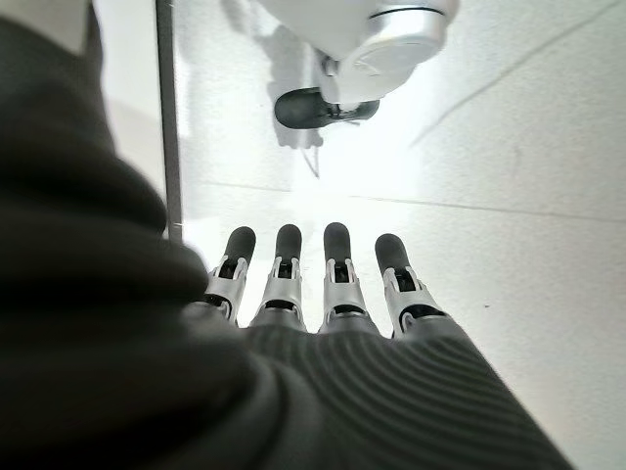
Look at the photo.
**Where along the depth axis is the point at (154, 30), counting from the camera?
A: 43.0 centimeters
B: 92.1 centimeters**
A

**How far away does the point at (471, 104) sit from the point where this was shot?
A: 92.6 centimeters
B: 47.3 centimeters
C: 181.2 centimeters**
B

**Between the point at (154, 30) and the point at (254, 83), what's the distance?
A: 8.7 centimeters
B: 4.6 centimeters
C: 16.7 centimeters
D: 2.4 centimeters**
C

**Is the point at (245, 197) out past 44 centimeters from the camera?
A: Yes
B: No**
A

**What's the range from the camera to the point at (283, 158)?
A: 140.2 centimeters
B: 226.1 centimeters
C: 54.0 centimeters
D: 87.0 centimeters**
C

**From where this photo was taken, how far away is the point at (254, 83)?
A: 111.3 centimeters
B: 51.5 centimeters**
B

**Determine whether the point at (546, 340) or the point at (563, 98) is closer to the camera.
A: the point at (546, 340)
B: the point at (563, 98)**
B

